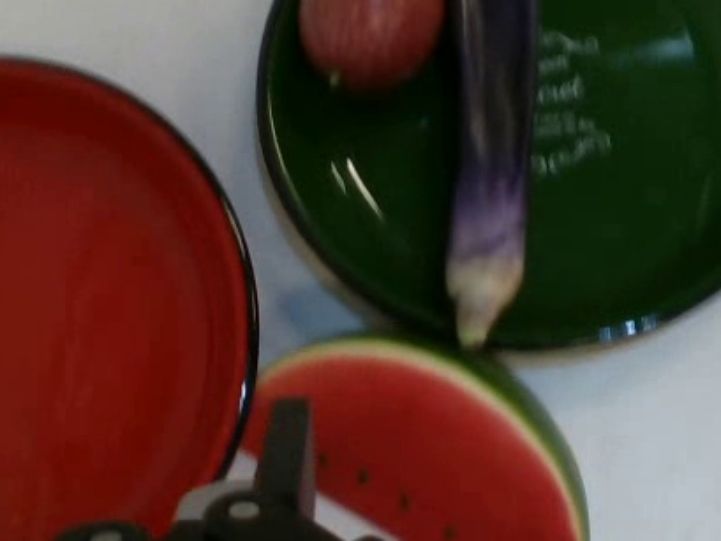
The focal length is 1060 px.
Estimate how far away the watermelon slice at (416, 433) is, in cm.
37.7
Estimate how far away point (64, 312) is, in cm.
45.5
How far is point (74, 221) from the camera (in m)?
0.465
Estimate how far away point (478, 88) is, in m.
0.424
